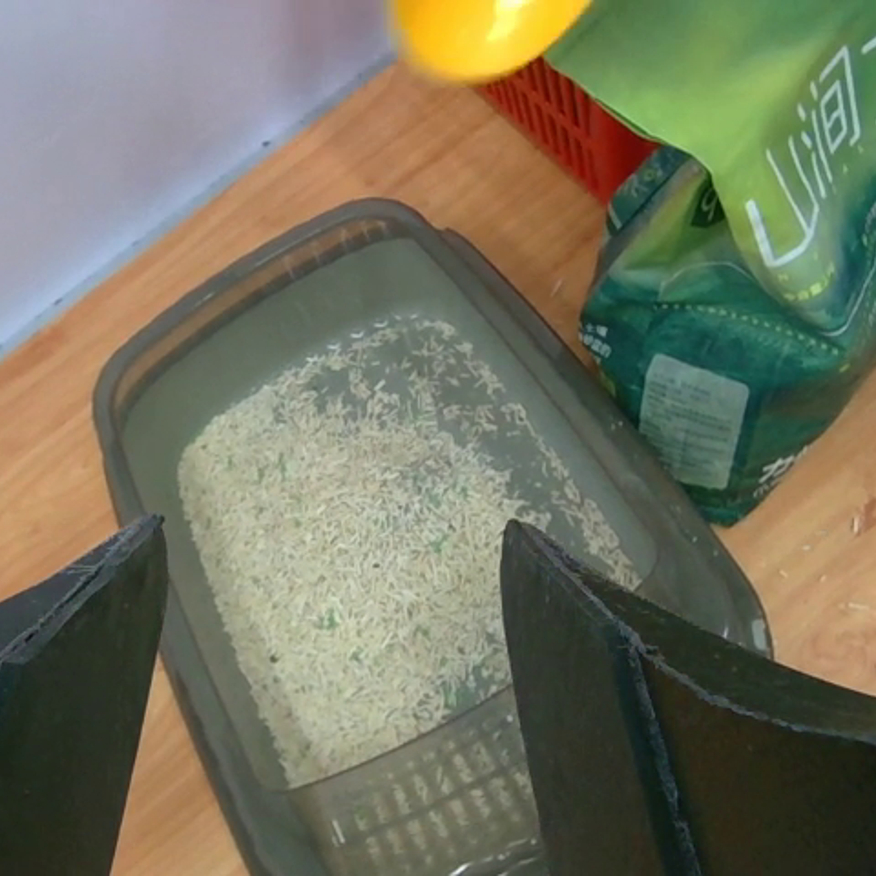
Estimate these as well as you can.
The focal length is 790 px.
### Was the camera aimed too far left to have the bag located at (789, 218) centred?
yes

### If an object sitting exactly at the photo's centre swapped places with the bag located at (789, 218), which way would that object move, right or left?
right

